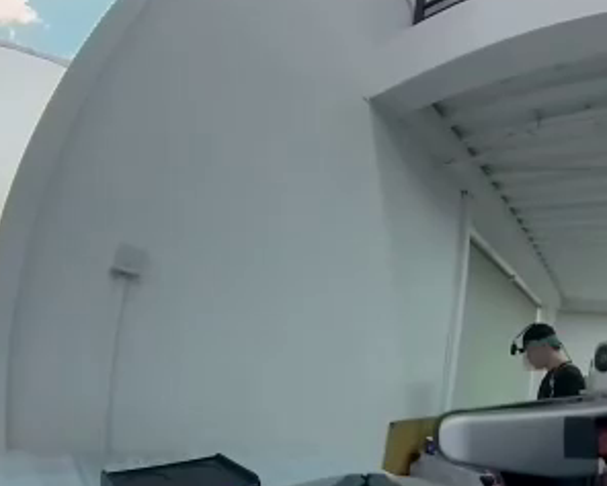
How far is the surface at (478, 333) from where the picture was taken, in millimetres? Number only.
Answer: 2475
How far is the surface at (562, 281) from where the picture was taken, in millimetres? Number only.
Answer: 3717
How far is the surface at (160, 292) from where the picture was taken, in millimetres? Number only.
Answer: 918
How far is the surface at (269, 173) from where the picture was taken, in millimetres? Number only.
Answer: 1235
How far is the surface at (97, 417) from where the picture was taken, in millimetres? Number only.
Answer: 721
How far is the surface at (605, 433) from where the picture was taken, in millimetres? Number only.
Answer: 78
